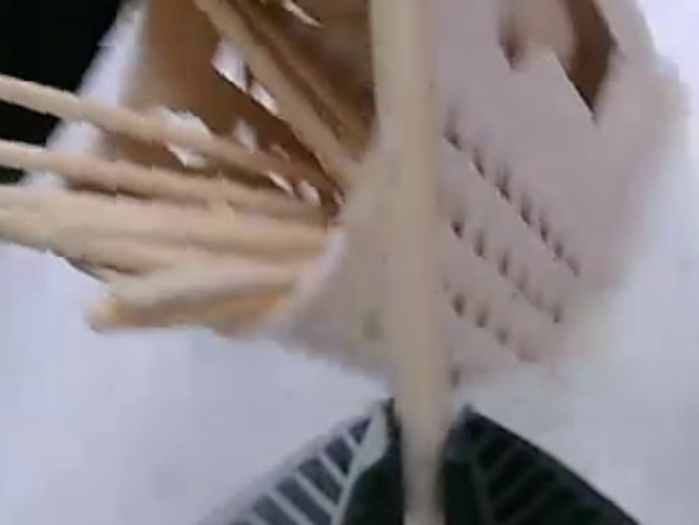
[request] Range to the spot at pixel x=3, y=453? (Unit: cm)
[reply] Looks like 46.5 centimetres.
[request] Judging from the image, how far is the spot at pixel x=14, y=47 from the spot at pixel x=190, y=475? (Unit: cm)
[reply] Approximately 36.3 centimetres.
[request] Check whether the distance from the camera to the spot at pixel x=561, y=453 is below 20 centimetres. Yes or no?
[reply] No
